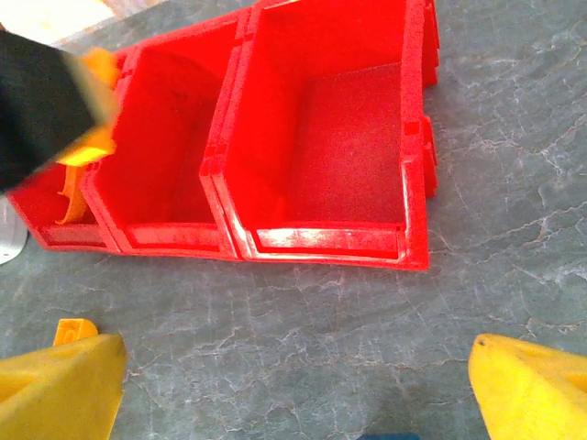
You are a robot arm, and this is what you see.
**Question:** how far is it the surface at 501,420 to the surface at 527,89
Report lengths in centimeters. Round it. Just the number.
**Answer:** 23

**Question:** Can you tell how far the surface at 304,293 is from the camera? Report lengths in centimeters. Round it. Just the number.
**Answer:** 25

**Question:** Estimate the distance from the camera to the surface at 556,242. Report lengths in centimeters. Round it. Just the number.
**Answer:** 20

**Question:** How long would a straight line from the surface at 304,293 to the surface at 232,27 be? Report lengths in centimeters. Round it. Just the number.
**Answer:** 21

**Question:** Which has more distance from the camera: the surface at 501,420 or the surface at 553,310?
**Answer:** surface at 553,310

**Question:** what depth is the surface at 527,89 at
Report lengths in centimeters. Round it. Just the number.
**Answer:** 23

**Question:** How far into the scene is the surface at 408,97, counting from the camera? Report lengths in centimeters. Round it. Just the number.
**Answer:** 18

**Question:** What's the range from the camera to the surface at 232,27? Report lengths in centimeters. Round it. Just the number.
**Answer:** 27

